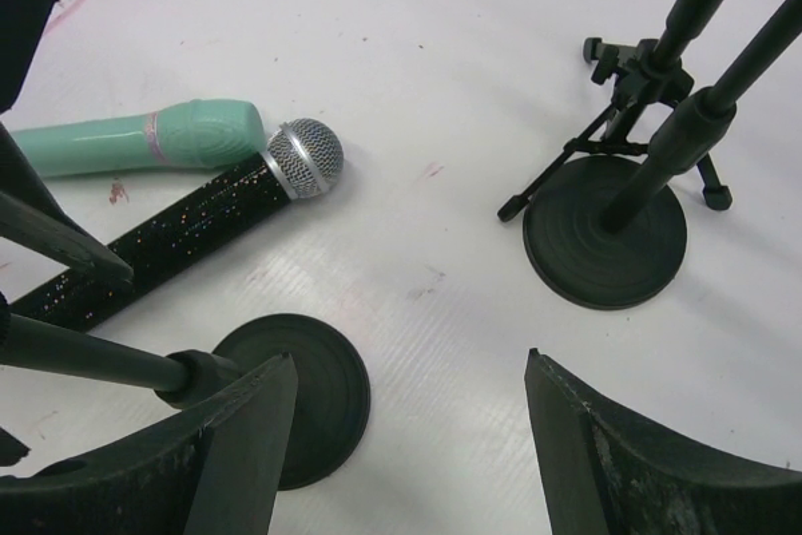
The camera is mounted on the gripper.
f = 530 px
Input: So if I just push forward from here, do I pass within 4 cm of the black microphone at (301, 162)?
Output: Nope.
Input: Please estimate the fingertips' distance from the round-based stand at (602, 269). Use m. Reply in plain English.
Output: Measured at the fingertips, my distance to the round-based stand at (602, 269) is 0.230 m.
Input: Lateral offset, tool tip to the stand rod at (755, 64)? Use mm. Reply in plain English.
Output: The side offset from the fingertips to the stand rod at (755, 64) works out to 127 mm to the right.
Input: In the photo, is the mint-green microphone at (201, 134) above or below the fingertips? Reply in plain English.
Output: The mint-green microphone at (201, 134) appears above the fingertips in the photo.
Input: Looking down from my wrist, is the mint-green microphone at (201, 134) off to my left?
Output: Yep.
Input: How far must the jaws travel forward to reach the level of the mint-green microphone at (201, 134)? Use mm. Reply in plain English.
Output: Looking down the gripper's axis, the fingertips are behind the mint-green microphone at (201, 134) by 220 mm.
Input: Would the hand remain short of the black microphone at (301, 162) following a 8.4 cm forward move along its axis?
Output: Yep.
